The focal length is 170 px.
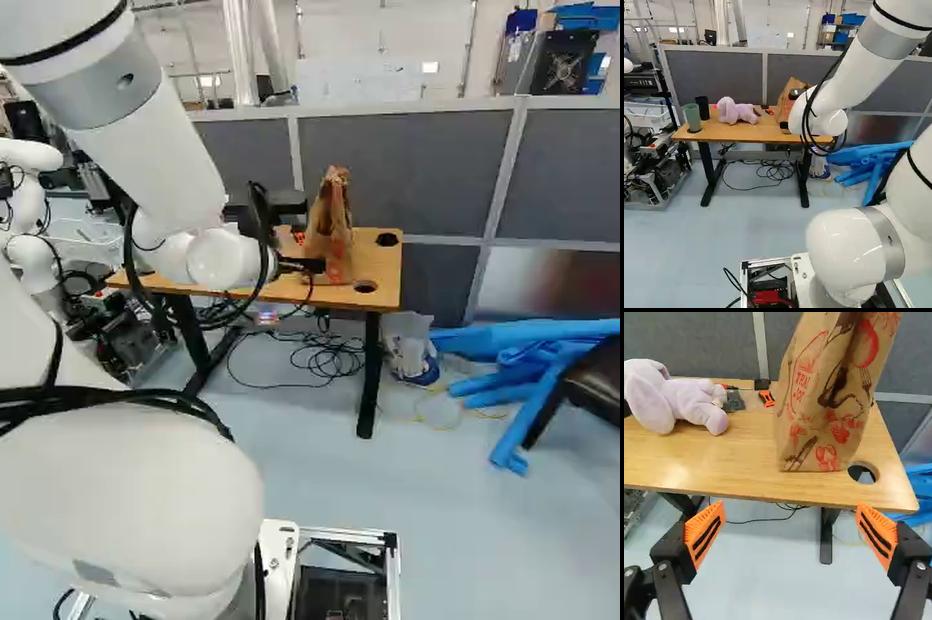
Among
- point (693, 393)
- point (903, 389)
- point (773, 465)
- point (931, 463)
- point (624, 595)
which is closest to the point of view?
point (624, 595)

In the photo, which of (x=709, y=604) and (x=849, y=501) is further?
(x=709, y=604)

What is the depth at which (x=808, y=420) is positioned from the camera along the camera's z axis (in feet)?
1.06

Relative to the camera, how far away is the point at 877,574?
2.763ft

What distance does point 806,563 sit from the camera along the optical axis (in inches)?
36.60

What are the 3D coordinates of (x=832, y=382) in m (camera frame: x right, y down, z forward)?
(0.090, -0.138, 0.271)

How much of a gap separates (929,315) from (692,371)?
101.3 cm

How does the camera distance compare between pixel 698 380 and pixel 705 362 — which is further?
pixel 705 362

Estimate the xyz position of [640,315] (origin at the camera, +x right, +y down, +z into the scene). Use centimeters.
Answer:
(-56.7, -62.5, 71.0)

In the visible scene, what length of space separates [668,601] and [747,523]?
1.08 m

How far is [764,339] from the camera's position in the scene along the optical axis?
2.298ft

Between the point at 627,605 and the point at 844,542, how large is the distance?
1095mm

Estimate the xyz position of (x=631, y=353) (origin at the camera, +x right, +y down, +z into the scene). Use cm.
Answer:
(-70.4, -54.2, 83.5)

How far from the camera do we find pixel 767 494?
15.27 inches

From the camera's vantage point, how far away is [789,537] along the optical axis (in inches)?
40.93

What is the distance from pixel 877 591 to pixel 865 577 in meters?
0.08

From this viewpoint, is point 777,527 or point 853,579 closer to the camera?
point 853,579

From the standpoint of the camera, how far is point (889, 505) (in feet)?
1.15

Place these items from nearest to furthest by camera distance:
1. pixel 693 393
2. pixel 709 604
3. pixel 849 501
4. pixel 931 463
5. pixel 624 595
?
pixel 624 595 → pixel 849 501 → pixel 693 393 → pixel 709 604 → pixel 931 463

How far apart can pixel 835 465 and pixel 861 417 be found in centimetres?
13.5

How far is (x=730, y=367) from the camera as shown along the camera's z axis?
0.81m

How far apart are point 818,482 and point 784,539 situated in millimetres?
763

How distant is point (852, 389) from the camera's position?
0.28m
